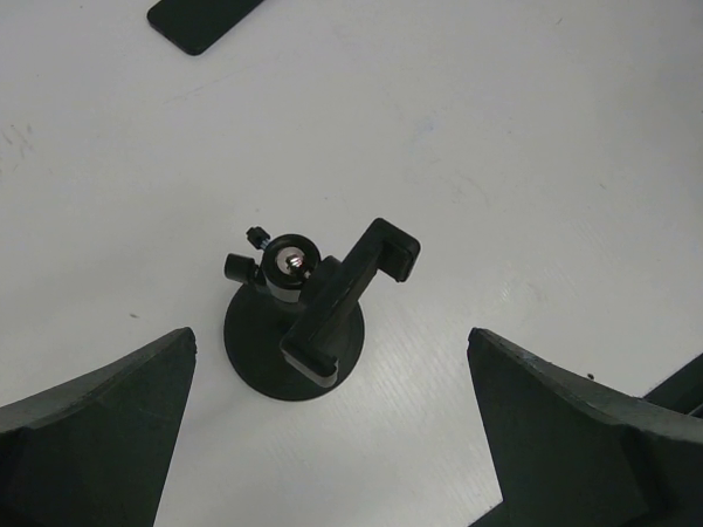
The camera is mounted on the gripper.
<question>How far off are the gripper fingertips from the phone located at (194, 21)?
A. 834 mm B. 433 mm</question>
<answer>B</answer>
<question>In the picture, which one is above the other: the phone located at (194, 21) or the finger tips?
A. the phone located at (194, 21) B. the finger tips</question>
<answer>A</answer>
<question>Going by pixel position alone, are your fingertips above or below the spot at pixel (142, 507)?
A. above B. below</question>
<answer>A</answer>
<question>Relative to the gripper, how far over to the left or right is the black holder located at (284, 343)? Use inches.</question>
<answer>0.7 in to the left</answer>
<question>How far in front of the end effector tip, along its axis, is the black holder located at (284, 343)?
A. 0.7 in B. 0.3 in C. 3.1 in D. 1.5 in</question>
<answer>A</answer>
